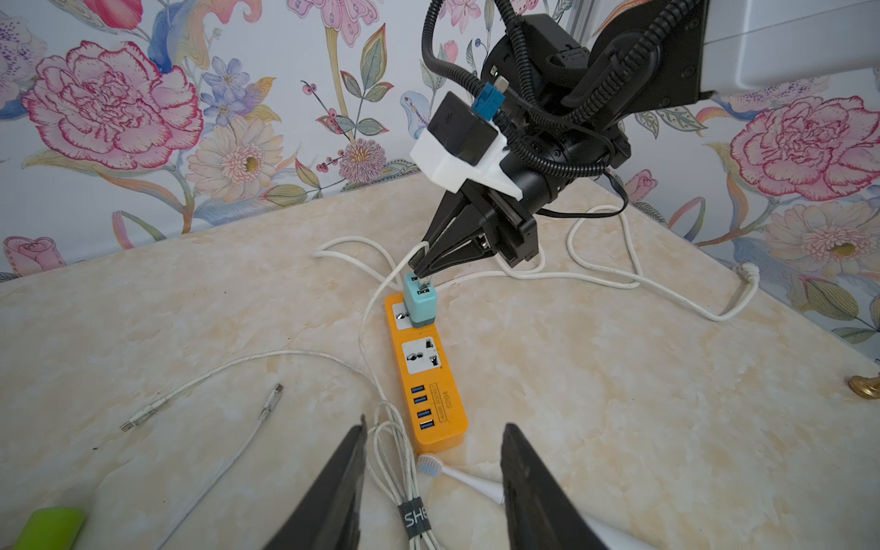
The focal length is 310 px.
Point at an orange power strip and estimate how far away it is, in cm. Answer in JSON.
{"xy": [438, 419], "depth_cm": 27.3}
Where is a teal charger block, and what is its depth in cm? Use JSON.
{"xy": [420, 299], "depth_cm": 31.2}
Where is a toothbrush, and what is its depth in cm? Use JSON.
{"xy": [429, 468], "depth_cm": 27.2}
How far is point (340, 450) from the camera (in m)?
0.08
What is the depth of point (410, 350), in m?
0.32
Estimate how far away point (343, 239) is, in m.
0.47
